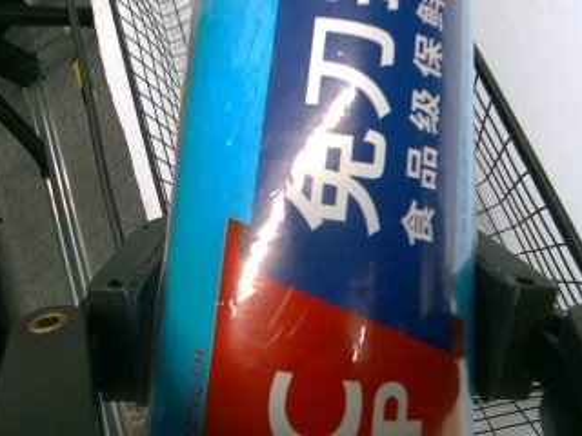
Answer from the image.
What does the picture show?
A shiny blue and red package with white Chinese characters is held between black gripper jaws, with black wire baskets behind it.
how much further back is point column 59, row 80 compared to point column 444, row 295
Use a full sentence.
Compared with point column 444, row 295, point column 59, row 80 is farther from the lens by 104.4 cm.
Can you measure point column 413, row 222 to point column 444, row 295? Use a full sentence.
Between point column 413, row 222 and point column 444, row 295, the distance is 1.3 cm.
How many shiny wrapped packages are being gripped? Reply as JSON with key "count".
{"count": 1}
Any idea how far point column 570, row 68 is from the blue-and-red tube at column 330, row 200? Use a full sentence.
The estimated distance from the blue-and-red tube at column 330, row 200 to point column 570, row 68 is 22.0 cm.
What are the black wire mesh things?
Wire baskets
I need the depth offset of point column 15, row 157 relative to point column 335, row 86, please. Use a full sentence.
Seen from the camera, point column 15, row 157 lies further off than point column 335, row 86 by about 106.0 cm.
